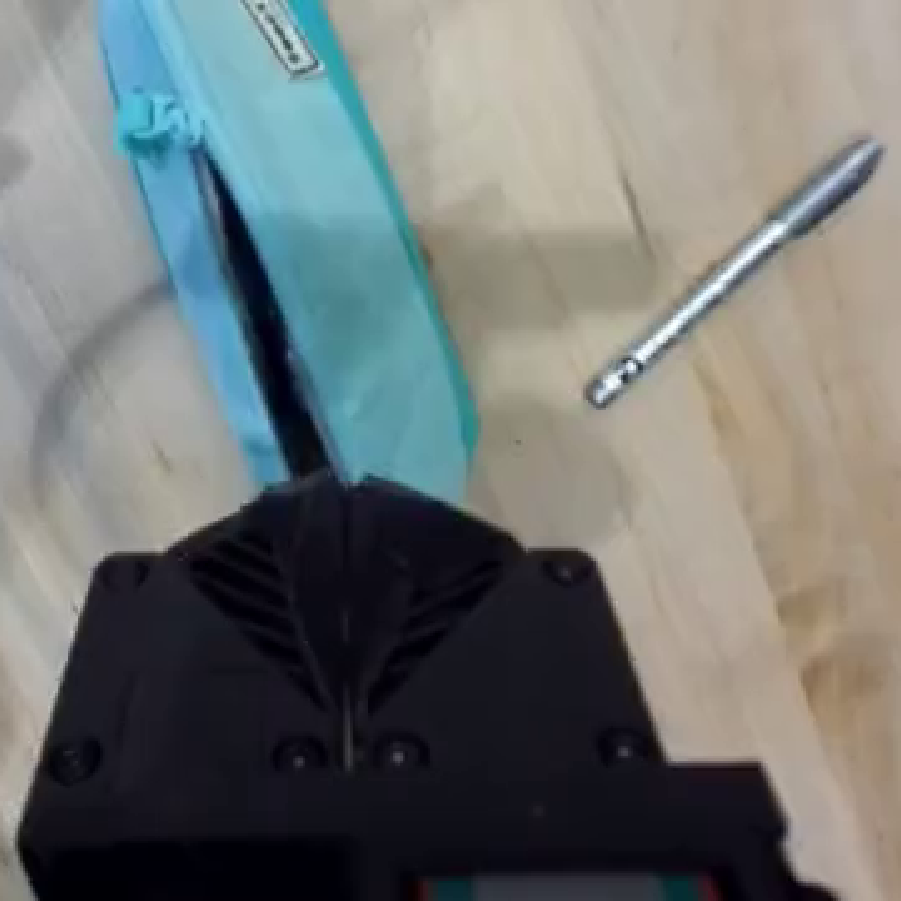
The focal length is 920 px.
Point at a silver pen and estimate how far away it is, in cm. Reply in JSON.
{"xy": [737, 271], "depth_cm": 35.3}
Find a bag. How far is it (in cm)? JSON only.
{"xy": [329, 276], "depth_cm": 27.6}
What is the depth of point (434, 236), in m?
0.356
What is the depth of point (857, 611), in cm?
39.5
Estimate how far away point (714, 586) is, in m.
0.391
